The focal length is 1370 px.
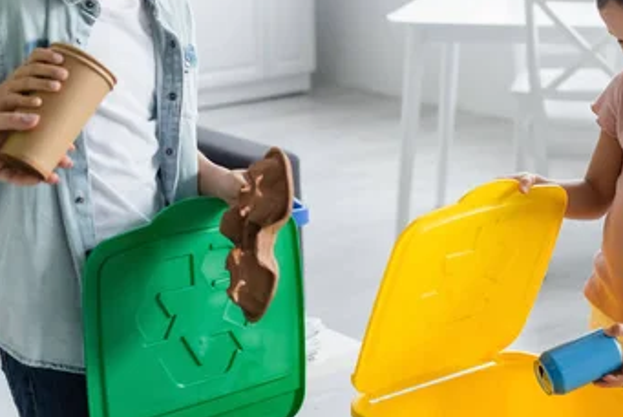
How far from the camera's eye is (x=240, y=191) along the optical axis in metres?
1.54

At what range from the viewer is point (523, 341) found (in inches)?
132

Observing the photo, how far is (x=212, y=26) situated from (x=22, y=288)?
446 cm

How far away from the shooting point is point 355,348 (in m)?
2.36

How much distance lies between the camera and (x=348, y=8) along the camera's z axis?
21.1 feet

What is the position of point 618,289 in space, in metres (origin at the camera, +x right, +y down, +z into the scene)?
(0.40, 0.11, 1.80)

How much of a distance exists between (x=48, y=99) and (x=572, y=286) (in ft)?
8.50

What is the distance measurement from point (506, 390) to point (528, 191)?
0.31 m

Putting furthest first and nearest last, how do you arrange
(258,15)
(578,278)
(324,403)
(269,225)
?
(258,15)
(578,278)
(324,403)
(269,225)

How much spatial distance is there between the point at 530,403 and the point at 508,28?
6.57ft

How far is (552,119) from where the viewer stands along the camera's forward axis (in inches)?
151

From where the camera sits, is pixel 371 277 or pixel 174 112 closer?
pixel 174 112

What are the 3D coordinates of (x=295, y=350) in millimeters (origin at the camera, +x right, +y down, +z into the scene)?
(-20, 175, 1697)

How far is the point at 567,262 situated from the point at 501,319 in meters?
2.17

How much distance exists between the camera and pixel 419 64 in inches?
150

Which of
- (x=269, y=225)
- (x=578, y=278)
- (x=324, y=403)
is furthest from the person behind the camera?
(x=578, y=278)

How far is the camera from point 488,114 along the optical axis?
581 centimetres

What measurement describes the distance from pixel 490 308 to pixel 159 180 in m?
0.47

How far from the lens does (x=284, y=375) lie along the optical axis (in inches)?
66.9

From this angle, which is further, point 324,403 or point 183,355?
point 324,403

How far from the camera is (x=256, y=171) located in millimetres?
1489

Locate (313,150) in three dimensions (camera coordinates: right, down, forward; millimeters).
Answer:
(7, -221, 5263)

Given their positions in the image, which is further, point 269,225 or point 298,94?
point 298,94
